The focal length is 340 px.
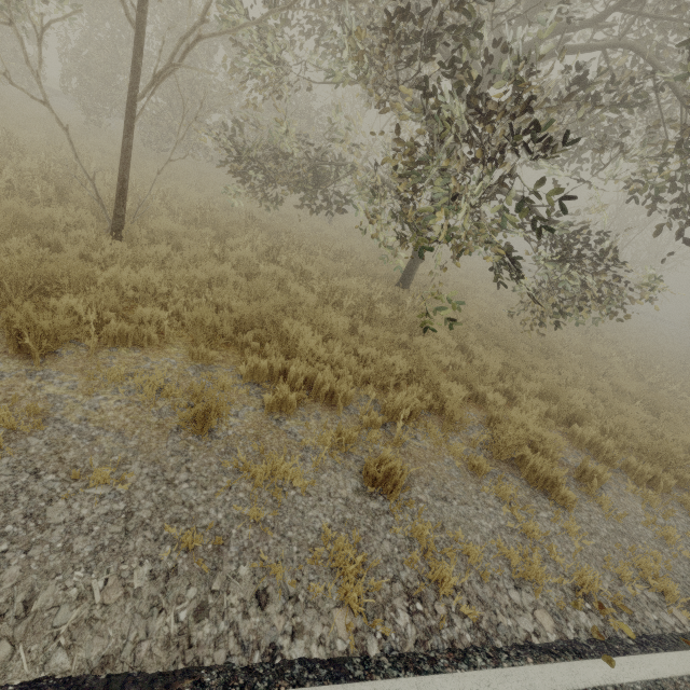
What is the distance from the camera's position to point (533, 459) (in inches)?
193

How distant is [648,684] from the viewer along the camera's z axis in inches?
113

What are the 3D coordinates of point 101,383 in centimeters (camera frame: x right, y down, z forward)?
(-259, 41, 367)

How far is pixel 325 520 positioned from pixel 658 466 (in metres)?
6.45

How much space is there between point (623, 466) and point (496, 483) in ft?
11.5

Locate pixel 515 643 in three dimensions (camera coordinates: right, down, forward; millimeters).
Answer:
(1441, 2515, 2910)

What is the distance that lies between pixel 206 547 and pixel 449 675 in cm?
200

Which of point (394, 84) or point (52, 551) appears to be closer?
point (52, 551)

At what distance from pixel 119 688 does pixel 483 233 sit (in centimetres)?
554

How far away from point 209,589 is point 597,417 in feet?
29.5

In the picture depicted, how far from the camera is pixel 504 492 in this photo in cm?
446

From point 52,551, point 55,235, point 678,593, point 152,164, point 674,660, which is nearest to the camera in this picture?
point 52,551

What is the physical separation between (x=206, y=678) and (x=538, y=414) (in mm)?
6419

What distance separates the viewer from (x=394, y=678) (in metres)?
2.31

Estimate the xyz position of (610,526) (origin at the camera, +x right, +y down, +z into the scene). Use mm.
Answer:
(3683, 2518, 4781)

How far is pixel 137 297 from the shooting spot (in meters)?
5.27

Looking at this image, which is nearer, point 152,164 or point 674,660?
point 674,660

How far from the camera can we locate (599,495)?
5355 mm

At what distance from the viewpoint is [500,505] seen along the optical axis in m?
4.37

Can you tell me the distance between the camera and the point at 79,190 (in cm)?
798

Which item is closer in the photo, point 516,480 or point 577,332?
point 516,480

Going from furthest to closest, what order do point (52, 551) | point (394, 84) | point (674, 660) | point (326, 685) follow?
point (394, 84) > point (674, 660) > point (52, 551) > point (326, 685)

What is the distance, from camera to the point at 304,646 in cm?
238
